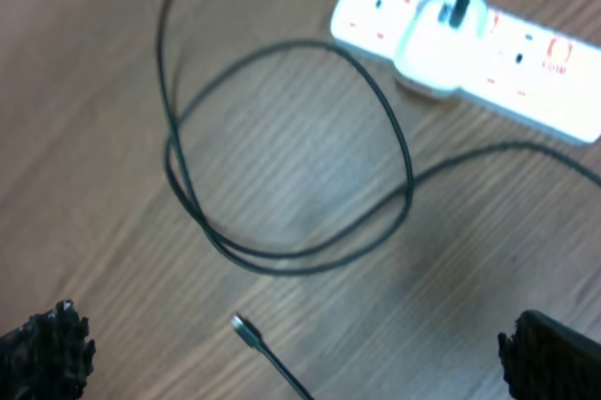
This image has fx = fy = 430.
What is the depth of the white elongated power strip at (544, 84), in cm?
29.9
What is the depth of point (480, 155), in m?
0.325
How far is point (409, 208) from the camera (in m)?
0.329
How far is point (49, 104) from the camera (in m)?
0.381
